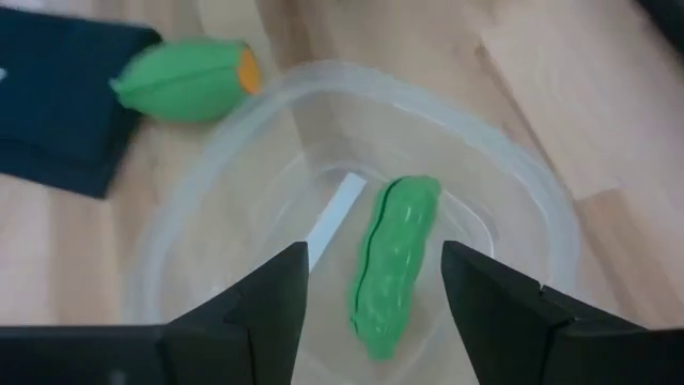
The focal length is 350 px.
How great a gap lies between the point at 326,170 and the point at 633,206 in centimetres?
16.7

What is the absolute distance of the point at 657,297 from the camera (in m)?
0.168

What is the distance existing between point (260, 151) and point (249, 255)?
6.7 cm

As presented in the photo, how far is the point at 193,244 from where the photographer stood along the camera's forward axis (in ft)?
0.687

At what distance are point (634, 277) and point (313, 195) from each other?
171 millimetres

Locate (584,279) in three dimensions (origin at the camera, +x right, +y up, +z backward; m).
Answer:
(0.123, -0.043, -0.175)

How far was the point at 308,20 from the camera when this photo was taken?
25.0 centimetres

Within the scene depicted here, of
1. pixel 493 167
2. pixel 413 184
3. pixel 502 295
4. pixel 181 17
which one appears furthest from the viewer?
pixel 181 17

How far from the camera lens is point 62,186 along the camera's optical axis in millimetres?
232

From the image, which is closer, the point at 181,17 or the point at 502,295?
the point at 502,295

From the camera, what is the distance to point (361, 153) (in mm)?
205

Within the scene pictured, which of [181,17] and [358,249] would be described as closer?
[358,249]

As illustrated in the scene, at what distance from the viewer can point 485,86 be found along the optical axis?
215 mm

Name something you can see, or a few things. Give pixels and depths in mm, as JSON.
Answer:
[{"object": "green pea pod", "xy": [394, 260], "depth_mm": 156}]

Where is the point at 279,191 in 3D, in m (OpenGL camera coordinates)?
(-0.038, 0.001, -0.207)

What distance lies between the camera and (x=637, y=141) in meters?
0.192

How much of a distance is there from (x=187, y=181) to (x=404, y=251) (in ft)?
0.485

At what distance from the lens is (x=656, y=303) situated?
0.551 ft
